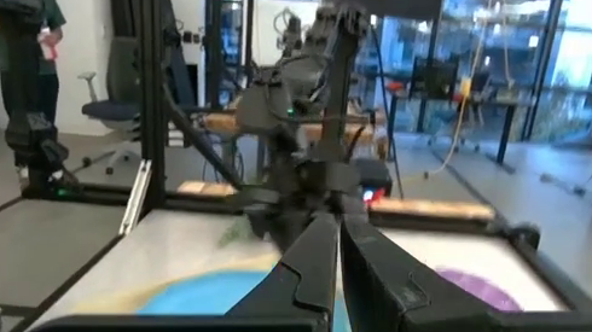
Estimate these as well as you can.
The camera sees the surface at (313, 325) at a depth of 0.1 ft.
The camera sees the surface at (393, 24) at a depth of 14.3 ft.
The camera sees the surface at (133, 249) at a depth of 2.2 ft.
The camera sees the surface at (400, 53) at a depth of 14.5 ft.
